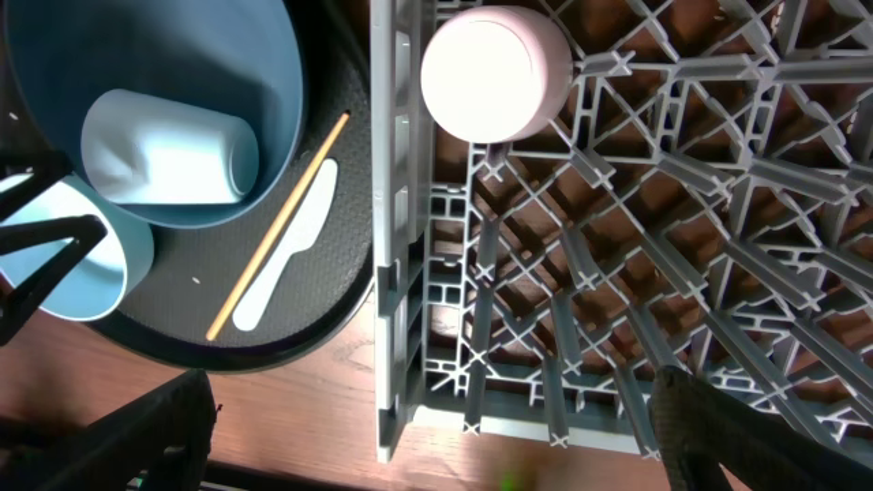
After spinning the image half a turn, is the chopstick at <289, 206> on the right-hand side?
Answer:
yes
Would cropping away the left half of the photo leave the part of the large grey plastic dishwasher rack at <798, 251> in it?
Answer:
yes
